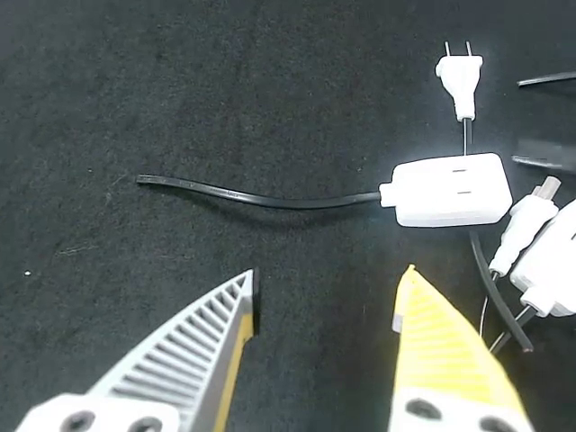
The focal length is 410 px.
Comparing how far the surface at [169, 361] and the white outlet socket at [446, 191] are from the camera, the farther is the white outlet socket at [446, 191].
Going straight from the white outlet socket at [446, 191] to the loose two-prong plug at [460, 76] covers 83 mm.
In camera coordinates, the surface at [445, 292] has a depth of 194 mm.
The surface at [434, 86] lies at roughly 242 mm from the camera.
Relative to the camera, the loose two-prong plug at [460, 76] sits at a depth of 233 mm.
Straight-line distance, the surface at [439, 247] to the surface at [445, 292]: 22 mm.
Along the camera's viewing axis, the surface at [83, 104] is 241 mm out.
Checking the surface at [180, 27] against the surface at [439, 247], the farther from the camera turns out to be the surface at [180, 27].
